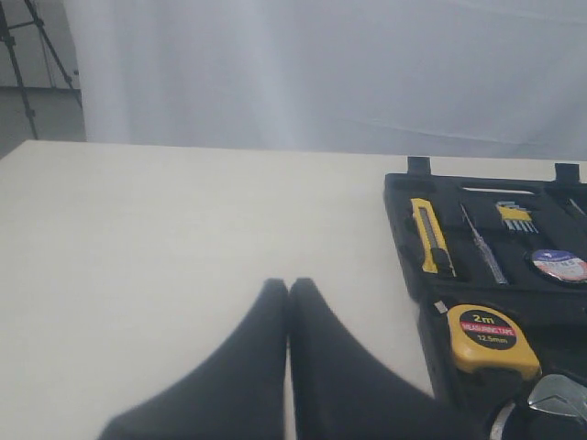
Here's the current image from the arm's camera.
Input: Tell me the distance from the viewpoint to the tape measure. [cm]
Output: It's 32.1 cm away.
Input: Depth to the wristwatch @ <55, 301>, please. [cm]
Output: I don't see any wristwatch in this image.
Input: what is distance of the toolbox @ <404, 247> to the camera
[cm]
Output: Maybe 43.9 cm.
